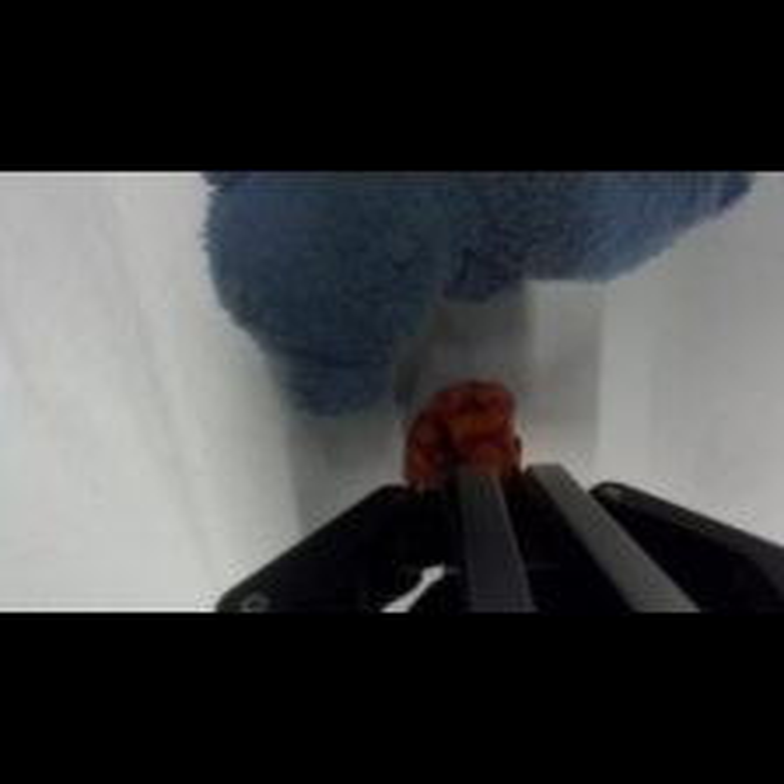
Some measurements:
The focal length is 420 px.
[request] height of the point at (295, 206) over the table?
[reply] 7.0 cm.
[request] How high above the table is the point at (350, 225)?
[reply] 7.0 cm.
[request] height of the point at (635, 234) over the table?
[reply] 4.5 cm.
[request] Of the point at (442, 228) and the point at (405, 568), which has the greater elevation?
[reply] The point at (405, 568).
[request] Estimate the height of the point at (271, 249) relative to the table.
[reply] 7.2 cm.
